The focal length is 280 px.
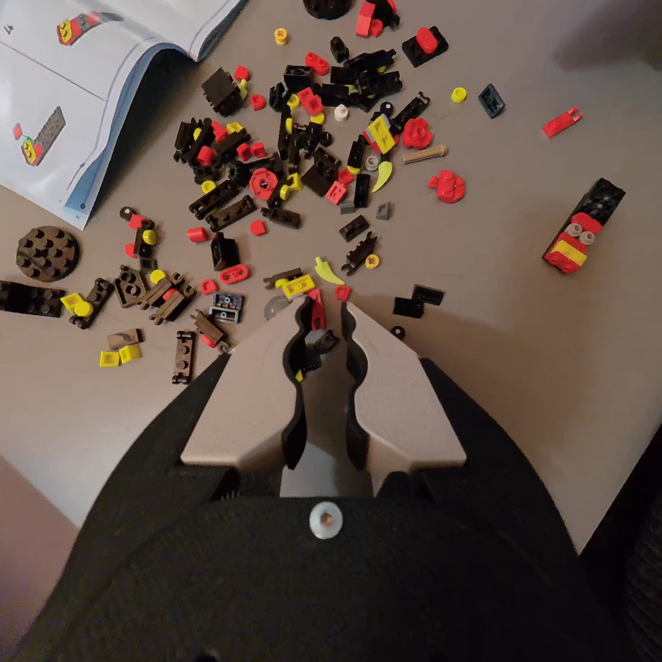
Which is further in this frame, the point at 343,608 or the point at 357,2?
the point at 357,2

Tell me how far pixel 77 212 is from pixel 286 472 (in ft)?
0.620

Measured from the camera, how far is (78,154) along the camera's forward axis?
0.500 ft

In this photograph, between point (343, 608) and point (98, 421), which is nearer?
point (343, 608)

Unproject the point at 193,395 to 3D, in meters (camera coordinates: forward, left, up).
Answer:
(0.080, 0.040, -0.019)

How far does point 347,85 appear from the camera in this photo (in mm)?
169

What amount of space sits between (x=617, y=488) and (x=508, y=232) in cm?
15.0

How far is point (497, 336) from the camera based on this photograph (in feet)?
0.513

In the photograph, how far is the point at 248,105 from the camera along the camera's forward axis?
0.170 m

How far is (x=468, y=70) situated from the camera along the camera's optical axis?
17.4cm

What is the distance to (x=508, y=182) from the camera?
0.166 meters

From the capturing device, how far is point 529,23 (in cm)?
17.7

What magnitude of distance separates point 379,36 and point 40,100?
20.0 centimetres

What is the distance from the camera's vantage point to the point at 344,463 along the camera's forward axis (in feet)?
0.488

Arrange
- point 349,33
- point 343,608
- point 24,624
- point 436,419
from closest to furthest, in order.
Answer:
point 343,608 < point 436,419 < point 24,624 < point 349,33

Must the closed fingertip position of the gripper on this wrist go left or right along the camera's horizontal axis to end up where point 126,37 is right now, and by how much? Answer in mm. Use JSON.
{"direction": "left", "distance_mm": 107}

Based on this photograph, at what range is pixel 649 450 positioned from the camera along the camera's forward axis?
6.00 inches

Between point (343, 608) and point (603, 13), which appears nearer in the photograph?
point (343, 608)

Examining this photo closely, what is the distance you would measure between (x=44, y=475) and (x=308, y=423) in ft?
0.464

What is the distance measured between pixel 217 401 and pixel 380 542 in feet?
0.176

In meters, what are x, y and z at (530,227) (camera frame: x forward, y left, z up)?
(0.163, -0.117, 0.061)

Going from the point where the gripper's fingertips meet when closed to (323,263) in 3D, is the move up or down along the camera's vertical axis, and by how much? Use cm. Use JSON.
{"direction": "up", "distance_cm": 2.3}

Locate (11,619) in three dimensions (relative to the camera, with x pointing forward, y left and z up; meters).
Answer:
(0.139, 0.160, -0.144)

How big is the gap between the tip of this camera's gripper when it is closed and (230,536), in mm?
117

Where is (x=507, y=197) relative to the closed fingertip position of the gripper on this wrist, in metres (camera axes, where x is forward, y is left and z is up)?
(0.012, -0.105, 0.065)

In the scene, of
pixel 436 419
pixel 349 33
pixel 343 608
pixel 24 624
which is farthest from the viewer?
pixel 349 33

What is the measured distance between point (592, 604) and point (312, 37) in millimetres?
269
